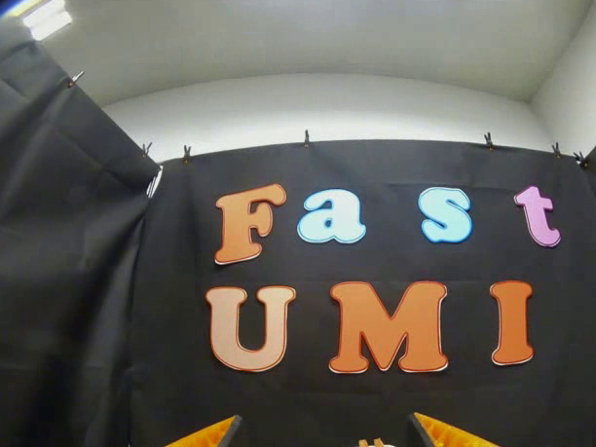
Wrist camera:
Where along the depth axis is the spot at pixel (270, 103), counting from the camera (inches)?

79.4 inches

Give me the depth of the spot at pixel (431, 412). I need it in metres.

0.643 metres

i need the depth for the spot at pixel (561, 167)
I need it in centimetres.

105.5 centimetres

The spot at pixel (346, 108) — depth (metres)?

1.926 metres

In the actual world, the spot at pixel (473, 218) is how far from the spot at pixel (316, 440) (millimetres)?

924 millimetres

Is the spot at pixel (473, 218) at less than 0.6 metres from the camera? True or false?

false

